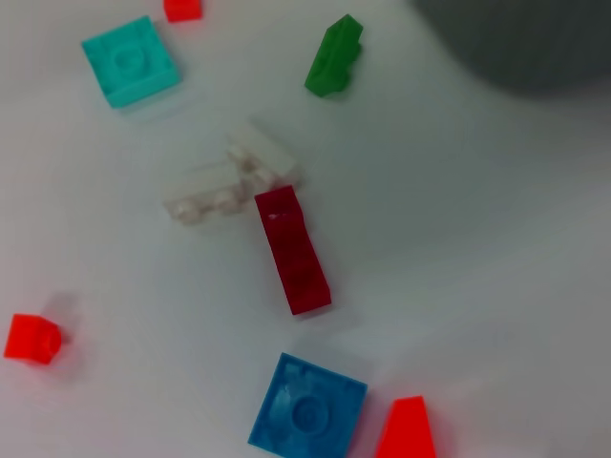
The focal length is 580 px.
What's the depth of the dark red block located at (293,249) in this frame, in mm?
approximately 220 millimetres
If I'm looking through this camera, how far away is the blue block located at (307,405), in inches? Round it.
approximately 8 inches
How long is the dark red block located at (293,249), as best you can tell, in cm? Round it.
approximately 5 centimetres
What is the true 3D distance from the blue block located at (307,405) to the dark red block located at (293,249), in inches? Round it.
approximately 2 inches
